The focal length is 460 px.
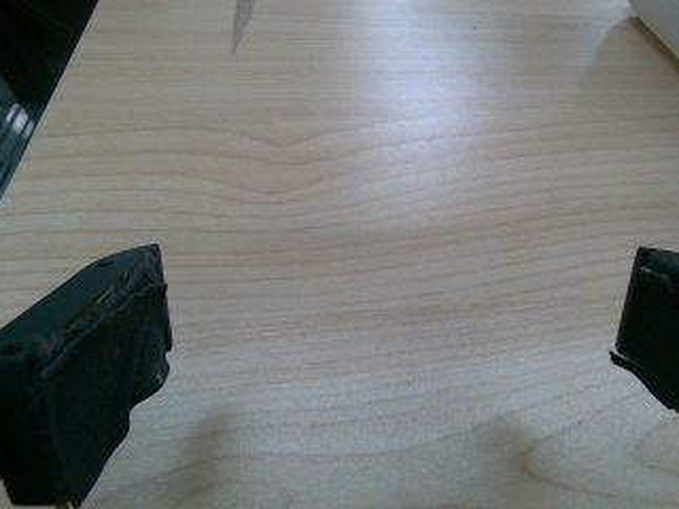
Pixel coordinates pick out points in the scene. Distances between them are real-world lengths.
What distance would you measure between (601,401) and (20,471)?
121 millimetres

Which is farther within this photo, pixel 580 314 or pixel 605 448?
pixel 580 314

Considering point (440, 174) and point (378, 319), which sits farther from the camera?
point (440, 174)

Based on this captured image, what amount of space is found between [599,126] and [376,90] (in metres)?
0.09

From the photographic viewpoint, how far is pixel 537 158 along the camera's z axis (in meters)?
0.17

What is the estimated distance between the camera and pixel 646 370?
0.08 meters

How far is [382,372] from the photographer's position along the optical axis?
11.8 cm

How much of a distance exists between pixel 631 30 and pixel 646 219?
0.14 m

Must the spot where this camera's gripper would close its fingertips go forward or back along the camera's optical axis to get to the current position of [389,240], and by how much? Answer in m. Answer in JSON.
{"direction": "forward", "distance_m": 0.031}

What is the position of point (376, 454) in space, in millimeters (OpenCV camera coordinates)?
(9, 46, 106)

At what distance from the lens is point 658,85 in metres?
0.20

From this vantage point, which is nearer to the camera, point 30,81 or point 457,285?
point 457,285

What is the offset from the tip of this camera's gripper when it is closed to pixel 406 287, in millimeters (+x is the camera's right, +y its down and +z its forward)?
(8, 2, 21)

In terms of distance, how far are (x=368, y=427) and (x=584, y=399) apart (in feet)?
0.18

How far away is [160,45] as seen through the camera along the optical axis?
210mm

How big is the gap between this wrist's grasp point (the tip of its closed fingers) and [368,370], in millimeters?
23

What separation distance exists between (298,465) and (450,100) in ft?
0.50

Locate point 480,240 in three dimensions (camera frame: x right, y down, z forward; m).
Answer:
(0.045, -0.004, 0.146)

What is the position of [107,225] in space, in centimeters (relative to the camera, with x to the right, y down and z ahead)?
(-7.3, -0.9, 14.5)

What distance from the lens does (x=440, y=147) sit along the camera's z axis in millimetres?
173

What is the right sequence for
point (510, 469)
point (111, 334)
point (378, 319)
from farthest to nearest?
point (378, 319) > point (510, 469) > point (111, 334)

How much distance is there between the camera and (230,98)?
0.615 feet

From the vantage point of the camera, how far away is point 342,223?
148 mm

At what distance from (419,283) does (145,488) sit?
0.281ft

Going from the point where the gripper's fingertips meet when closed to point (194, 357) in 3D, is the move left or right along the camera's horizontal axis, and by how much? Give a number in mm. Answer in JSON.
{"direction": "left", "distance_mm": 49}

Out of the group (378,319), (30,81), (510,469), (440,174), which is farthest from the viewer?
(30,81)

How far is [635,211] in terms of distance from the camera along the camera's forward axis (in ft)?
0.51
